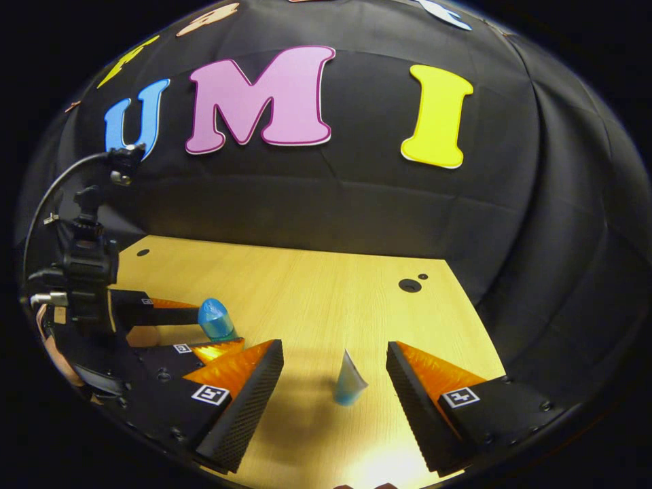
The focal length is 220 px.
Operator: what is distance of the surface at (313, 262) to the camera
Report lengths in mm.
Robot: Approximately 568 mm
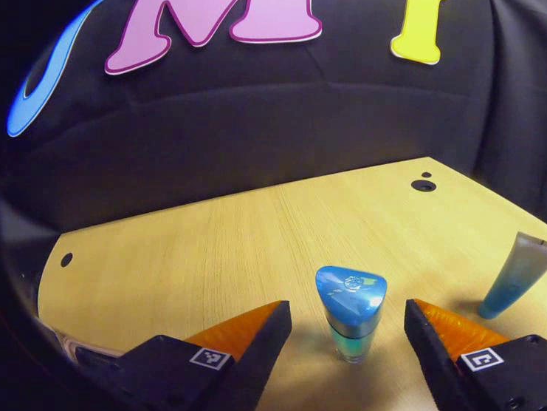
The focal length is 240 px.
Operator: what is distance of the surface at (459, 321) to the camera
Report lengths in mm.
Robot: Approximately 79 mm
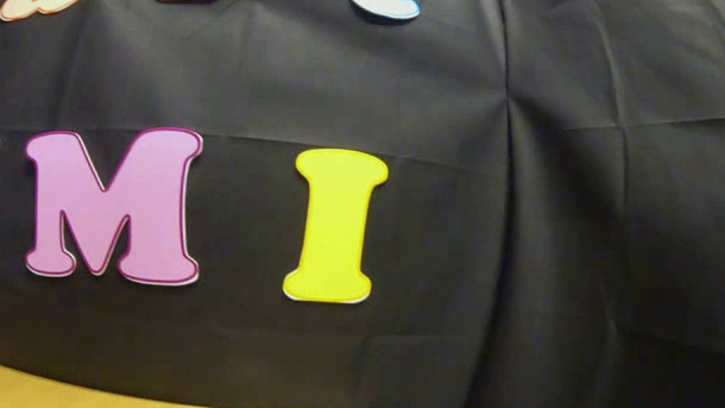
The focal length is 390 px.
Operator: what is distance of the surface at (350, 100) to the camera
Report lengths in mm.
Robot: Approximately 692 mm
